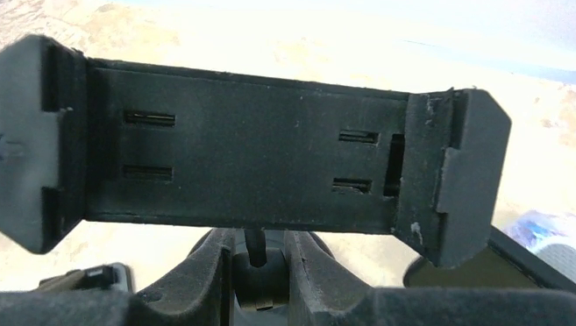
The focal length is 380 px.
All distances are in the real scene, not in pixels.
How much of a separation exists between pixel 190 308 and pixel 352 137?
4.3cm

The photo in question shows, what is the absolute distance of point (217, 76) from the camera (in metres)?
0.068

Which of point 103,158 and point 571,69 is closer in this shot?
point 103,158

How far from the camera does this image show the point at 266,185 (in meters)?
0.072

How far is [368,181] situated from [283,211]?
0.018 m

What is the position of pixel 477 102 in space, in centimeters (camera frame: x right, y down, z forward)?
(3.1, -1.0, 6.4)

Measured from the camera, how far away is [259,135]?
0.070 meters

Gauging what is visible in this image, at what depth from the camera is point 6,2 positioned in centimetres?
42.7

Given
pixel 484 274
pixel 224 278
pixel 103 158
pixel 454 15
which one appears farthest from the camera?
pixel 454 15

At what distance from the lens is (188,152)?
0.225ft

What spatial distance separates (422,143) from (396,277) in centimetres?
26.0

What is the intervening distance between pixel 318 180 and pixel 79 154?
43 mm

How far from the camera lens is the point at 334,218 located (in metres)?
0.075

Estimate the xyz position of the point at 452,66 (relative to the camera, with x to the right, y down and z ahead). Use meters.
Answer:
(0.171, -0.100, 0.411)

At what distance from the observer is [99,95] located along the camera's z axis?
0.211 feet

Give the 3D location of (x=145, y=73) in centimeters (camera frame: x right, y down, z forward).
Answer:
(-2.5, -1.6, 6.6)

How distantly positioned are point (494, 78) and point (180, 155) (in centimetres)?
41.6

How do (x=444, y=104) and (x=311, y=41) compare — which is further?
(x=311, y=41)

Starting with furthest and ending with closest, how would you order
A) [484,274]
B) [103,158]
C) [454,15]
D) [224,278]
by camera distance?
[454,15]
[484,274]
[224,278]
[103,158]

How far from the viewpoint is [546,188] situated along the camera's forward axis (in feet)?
1.145

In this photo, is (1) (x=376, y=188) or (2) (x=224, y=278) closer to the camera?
(1) (x=376, y=188)

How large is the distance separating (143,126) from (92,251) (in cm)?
28.4

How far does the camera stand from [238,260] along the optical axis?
0.117m
